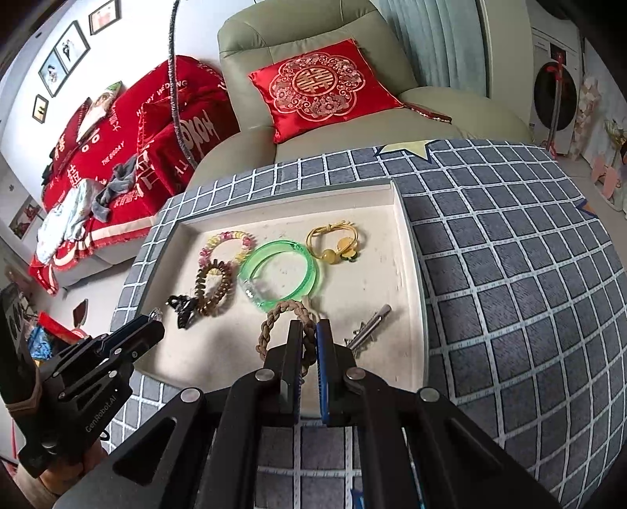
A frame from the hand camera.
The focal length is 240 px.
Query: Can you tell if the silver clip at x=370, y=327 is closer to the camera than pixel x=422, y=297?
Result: No
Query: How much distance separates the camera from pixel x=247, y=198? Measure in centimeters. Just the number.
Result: 34.0
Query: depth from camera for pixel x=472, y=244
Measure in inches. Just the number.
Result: 7.6
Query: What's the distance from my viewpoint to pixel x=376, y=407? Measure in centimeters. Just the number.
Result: 6.2
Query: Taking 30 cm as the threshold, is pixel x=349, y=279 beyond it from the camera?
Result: No
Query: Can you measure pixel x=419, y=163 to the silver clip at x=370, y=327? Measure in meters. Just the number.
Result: 0.235
